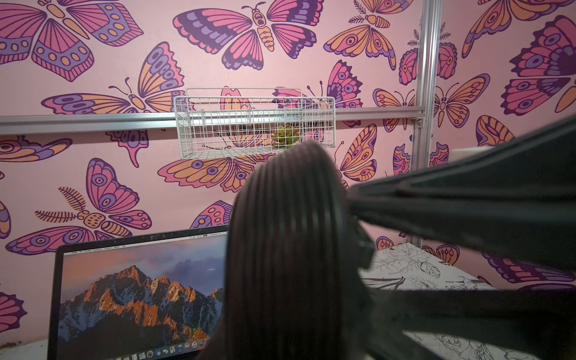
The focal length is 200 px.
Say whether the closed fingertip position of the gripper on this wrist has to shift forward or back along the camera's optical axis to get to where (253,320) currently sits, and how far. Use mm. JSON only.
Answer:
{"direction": "back", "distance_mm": 47}

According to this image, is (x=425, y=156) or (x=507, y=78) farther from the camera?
(x=425, y=156)

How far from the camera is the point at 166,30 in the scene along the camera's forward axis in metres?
0.427

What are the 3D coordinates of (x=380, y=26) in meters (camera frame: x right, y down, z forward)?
(0.287, -0.394, 0.566)

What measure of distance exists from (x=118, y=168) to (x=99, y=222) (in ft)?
0.382

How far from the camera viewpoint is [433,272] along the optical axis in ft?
1.735

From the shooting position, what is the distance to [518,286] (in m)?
0.481

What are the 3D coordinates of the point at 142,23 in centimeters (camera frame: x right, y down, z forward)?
(-27.8, -29.2, 41.2)

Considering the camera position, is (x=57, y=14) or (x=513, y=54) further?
(x=513, y=54)

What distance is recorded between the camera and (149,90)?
43.2cm

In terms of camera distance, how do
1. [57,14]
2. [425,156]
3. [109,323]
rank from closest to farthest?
[109,323], [57,14], [425,156]

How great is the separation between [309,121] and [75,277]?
52.9 cm

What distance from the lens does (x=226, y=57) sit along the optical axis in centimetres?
47.0

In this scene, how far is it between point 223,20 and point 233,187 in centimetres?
36.0

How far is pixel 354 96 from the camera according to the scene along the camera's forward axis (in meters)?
0.579

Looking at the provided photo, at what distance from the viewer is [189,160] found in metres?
0.473

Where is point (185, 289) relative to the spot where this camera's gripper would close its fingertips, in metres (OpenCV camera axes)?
(-0.161, 0.133, 0.256)

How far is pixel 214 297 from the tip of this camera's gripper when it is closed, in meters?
0.321

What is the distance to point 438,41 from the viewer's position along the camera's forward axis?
581 mm

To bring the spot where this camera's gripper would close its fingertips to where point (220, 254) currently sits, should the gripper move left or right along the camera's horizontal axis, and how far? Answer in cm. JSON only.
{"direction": "left", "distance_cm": 10.6}

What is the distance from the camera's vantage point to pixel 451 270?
53.5 centimetres

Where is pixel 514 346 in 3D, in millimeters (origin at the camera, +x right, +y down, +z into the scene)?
(73, 49, 63)

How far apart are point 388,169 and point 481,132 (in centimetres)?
22.9

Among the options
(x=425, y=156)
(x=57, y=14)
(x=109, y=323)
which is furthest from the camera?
(x=425, y=156)

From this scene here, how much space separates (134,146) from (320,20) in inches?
20.84

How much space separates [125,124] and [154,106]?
0.069 metres

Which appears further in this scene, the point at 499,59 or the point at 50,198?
the point at 499,59
